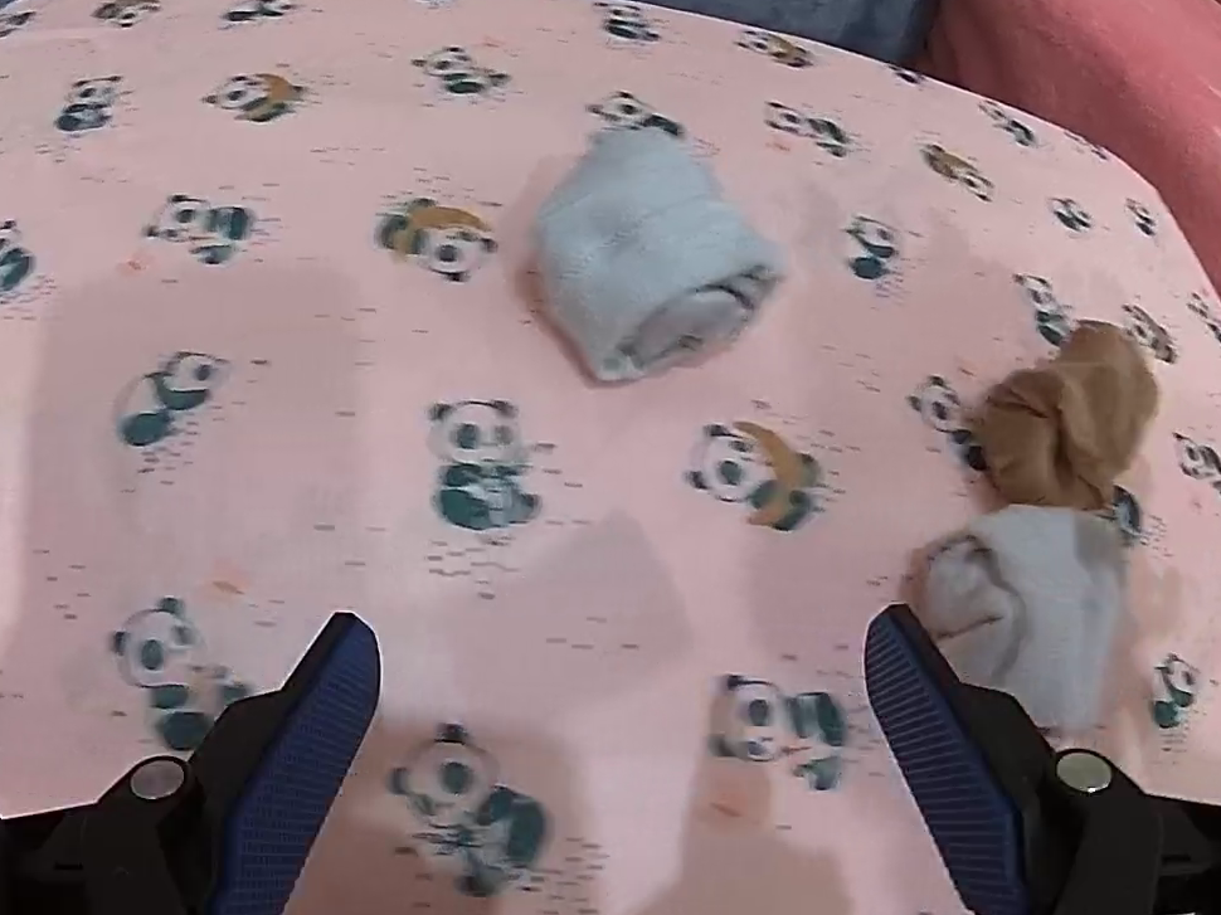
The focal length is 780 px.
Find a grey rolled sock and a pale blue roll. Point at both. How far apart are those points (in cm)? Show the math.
Grey rolled sock: pixel (1030, 597), depth ≈ 16.5 cm
Pale blue roll: pixel (652, 276), depth ≈ 18.7 cm
Offset in the image plane ≈ 11.9 cm
Depth offset = 18.7 - 16.5 = 2.2 cm
Distance = √(offset in the image plane² + depth offset²) = √(11.9² + 2.2²) = 12.1 cm
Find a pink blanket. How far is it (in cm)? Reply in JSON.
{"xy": [1086, 5], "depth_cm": 44.0}
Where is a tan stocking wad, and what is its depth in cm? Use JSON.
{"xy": [1068, 414], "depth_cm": 20.2}
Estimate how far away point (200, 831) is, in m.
0.066
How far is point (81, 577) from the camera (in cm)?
14.7
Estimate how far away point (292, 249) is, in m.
0.209
